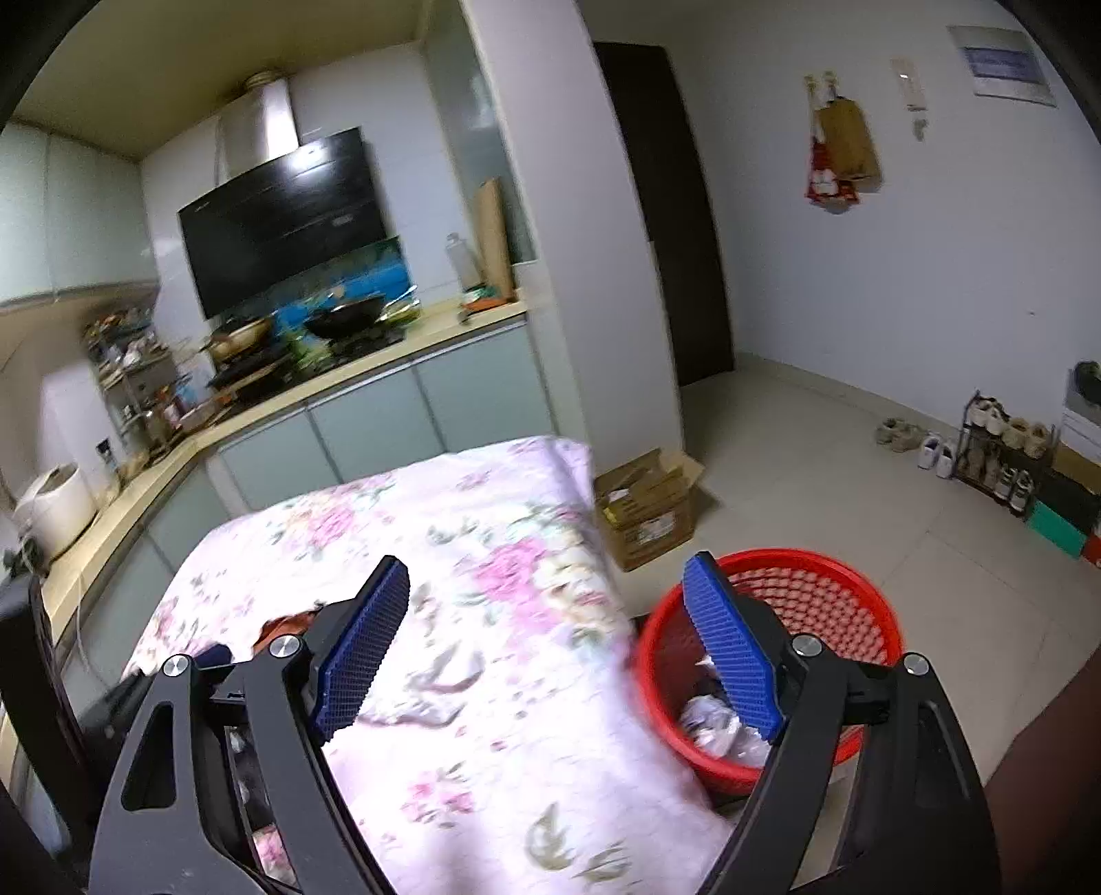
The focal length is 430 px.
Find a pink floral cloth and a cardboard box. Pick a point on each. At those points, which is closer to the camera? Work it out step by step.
Pink floral cloth: at (548, 784), depth ≈ 19.0 cm
Cardboard box: at (644, 501), depth ≈ 116.6 cm
Compare the depths: 19.0 < 116.6
Closer: pink floral cloth
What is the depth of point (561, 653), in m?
0.28
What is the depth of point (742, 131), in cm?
148.8
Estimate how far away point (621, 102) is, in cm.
159.8
